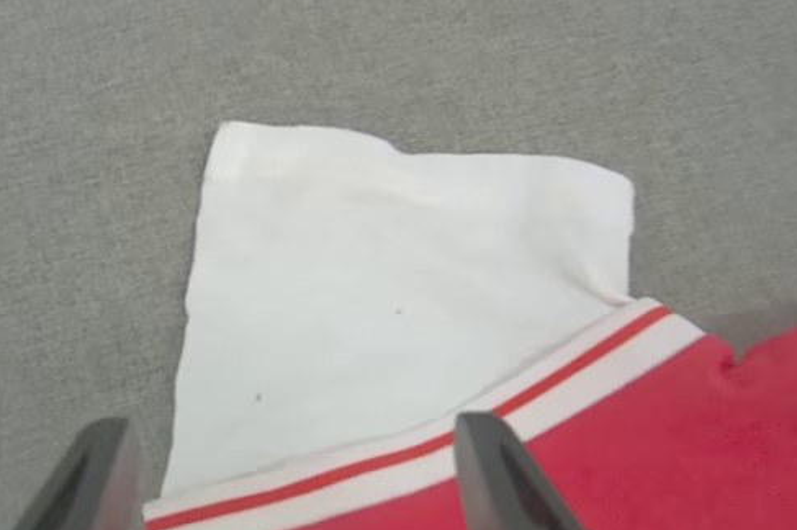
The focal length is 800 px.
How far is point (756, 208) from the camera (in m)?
0.255
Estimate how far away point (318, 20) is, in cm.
28.4
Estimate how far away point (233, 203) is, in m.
0.251
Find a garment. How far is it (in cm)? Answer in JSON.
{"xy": [400, 272], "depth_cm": 24.2}
